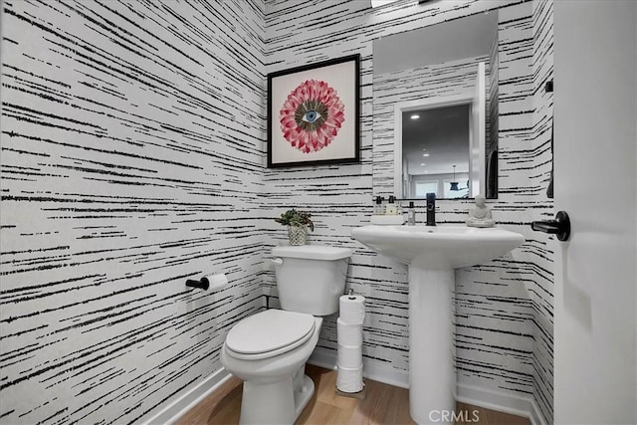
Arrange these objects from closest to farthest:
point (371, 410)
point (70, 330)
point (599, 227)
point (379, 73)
point (599, 227) → point (70, 330) → point (371, 410) → point (379, 73)

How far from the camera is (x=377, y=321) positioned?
175cm

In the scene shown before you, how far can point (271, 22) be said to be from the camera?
6.68 ft

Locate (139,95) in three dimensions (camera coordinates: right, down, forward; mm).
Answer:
(-738, -485, 1248)

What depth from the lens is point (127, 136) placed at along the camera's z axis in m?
1.21

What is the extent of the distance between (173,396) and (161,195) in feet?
3.03

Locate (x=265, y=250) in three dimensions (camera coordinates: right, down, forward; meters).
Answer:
(-0.36, 0.25, 2.02)

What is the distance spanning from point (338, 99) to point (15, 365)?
1.78m

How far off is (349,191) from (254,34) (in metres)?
1.19

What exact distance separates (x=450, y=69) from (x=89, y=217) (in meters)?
1.77

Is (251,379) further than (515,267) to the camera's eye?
No

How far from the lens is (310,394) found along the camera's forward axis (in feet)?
5.06

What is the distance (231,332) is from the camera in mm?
1321

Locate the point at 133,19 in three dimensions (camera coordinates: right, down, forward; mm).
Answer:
(-751, -785, 1229)

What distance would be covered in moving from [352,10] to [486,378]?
216 centimetres

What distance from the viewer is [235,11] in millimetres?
1781

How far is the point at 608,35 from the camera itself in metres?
0.46

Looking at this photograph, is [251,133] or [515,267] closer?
[515,267]

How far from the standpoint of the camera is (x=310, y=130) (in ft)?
6.23

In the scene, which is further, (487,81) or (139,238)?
(487,81)

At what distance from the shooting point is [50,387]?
3.16 ft

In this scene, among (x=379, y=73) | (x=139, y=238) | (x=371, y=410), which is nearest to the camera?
(x=139, y=238)

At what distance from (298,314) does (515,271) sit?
42.8 inches
